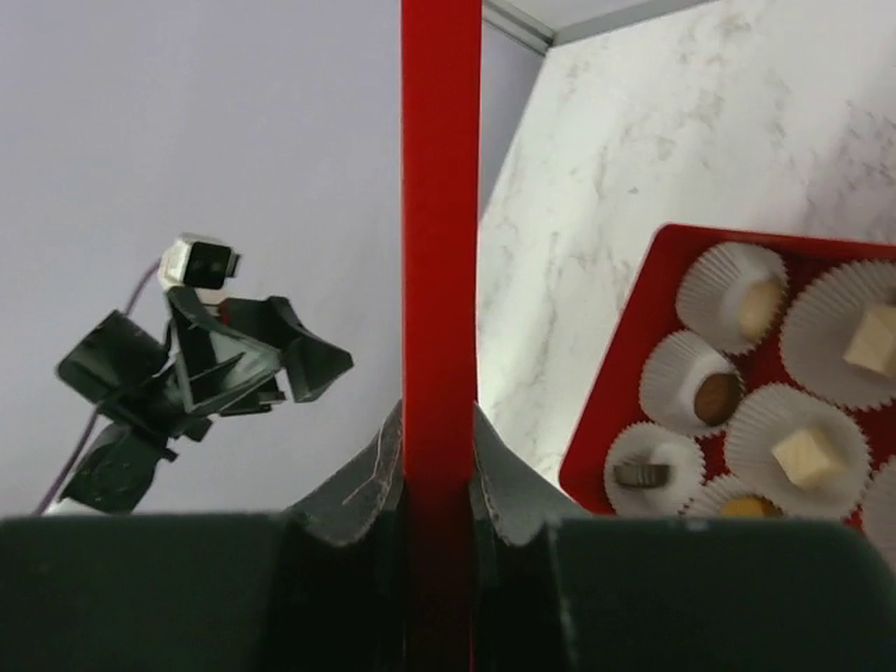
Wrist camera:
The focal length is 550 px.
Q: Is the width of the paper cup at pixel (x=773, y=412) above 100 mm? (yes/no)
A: no
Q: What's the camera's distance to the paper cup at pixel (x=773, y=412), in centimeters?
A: 30.8 cm or so.
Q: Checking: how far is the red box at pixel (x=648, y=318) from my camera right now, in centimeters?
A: Estimated at 38.0 cm.
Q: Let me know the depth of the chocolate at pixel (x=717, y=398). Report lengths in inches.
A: 13.6 in.
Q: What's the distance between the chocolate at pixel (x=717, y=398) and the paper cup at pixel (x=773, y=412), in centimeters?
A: Looks like 4.1 cm.
